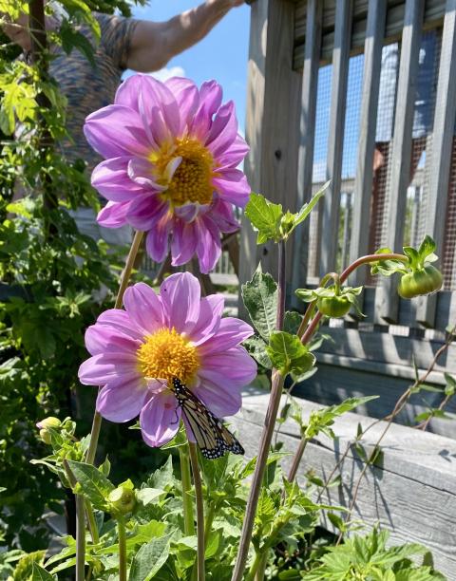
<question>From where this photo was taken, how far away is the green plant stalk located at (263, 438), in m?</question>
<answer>Approx. 0.436 m</answer>
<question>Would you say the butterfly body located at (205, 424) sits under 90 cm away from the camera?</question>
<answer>Yes</answer>
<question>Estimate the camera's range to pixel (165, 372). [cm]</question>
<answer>Approx. 43.6 cm</answer>
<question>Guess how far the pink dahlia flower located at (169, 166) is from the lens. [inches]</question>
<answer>Approx. 16.7 in</answer>
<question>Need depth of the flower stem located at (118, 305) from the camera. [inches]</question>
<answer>Approx. 18.5 in</answer>
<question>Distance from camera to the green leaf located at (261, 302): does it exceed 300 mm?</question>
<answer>Yes</answer>
